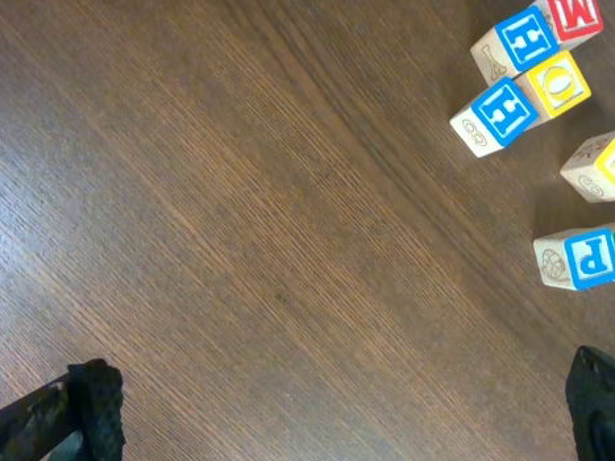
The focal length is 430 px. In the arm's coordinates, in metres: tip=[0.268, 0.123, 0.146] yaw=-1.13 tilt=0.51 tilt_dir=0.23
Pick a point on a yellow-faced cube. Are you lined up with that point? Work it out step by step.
Yellow-faced cube: pixel (613, 163)
Going straight down, the gripper lands at: (297, 299)
Offset right in the picture ≈ 0.178 m
Offset up in the picture ≈ 0.081 m
Picture right, in the arm's axes = (cos(yaw), sin(yaw)) = (cos(-1.13), sin(-1.13)) = (0.427, -0.904)
Picture up, in the arm's axes = (-sin(yaw), cos(yaw)) = (0.904, 0.427)
Move = offset right × picture right + offset up × picture up = 0.178 × (0.427, -0.904) + 0.081 × (0.904, 0.427) = (0.149, -0.126) m
New position = tip + move = (0.268, 0.123) + (0.149, -0.126) = (0.417, -0.003) m
Distance to move = √(0.149² + (-0.126)²) = 0.195 m
Lined up (within 0.02 m)? 0.195 ≥ 0.02, so no
